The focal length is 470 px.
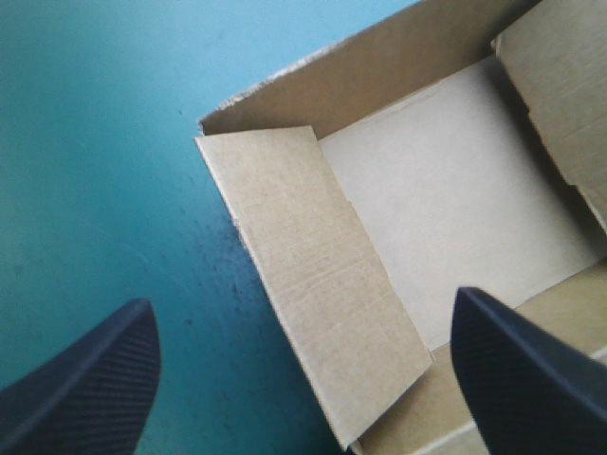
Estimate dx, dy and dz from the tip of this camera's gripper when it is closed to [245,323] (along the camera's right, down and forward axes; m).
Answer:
(-0.042, 0.056, 0.224)

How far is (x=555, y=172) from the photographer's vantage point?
0.360m

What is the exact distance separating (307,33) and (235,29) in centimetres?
6.0

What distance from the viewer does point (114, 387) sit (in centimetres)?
9.4

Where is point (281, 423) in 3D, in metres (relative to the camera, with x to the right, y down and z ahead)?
(-0.013, 0.154, 0.330)

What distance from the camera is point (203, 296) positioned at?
34.9 centimetres

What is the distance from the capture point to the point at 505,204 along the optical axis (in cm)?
35.7

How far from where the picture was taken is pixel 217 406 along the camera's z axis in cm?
33.3

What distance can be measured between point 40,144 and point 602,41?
0.390 m

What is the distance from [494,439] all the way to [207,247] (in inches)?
10.99

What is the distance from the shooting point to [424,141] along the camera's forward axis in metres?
0.367

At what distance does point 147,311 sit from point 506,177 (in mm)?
320

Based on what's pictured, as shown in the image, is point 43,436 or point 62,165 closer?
point 43,436

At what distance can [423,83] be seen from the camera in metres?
0.364

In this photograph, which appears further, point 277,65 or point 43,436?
point 277,65

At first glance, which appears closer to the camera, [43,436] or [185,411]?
[43,436]

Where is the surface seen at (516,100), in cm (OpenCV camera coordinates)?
(17.0, -8.2, 37.2)

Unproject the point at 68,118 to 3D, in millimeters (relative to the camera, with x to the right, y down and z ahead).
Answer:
(-183, -68, 376)

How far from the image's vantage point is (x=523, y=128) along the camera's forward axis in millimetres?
367

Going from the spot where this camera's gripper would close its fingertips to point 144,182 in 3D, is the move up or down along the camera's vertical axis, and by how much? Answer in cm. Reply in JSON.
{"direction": "up", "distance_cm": 4.8}

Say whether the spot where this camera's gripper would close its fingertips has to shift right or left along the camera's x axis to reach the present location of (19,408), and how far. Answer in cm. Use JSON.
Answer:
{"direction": "left", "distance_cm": 4.4}

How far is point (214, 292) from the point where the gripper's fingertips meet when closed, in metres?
0.240

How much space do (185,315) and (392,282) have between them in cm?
15.4

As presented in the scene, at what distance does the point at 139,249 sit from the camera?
355 mm

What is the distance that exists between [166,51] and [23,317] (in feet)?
0.758
